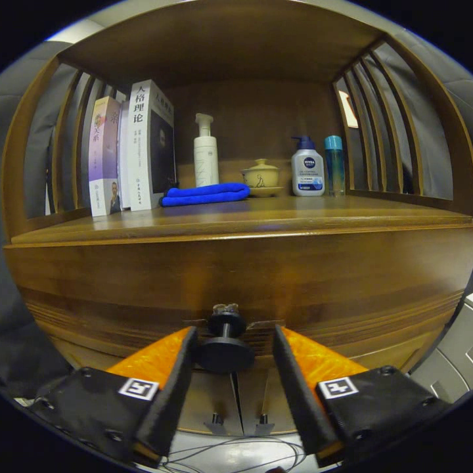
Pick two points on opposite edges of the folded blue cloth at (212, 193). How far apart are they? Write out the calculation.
Real size ≈ 13.3 cm
Edge pixels: (163, 198), (249, 190)
Size in pixels = √((249 − 163)² + (198 − 190)²) = 86 px
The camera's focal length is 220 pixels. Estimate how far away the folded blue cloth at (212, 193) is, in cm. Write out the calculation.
Distance = focal length × real size ÷ size in pixels = 220 × 13.3 ÷ 86 = 34.0 cm
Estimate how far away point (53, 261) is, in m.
0.140
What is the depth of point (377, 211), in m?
0.157
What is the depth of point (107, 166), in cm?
26.5
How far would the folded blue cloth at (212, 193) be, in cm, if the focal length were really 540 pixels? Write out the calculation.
Distance = focal length × real size ÷ size in pixels = 540 × 13.3 ÷ 86 = 83.5 cm
